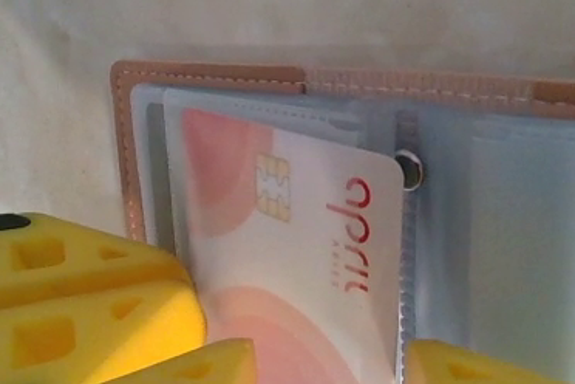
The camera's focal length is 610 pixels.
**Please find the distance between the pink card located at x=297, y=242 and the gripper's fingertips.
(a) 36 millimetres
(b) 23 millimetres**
b

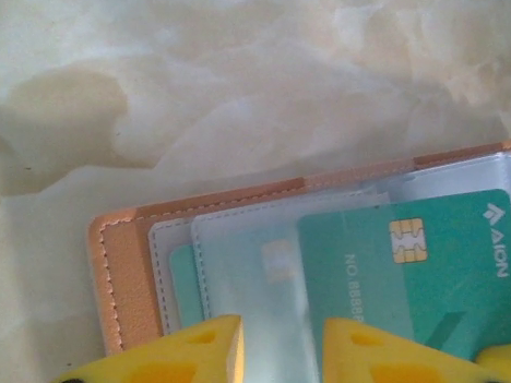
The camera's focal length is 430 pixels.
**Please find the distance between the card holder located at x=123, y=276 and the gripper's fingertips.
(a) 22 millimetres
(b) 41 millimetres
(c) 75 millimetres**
b

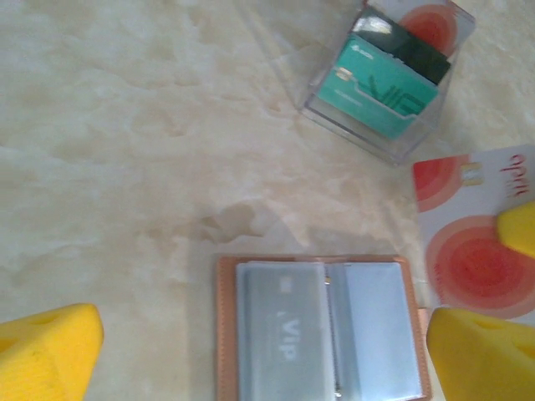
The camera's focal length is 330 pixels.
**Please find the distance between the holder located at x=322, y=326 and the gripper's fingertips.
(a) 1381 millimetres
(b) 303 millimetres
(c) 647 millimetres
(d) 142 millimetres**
d

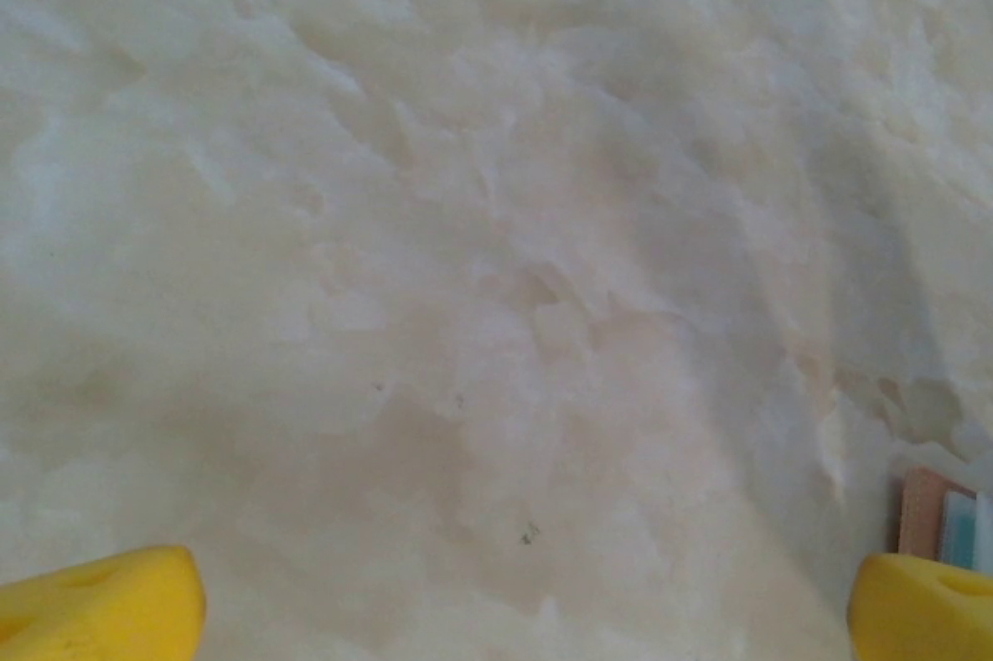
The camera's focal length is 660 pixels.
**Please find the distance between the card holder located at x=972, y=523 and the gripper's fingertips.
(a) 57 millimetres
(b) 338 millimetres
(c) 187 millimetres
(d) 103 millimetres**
c

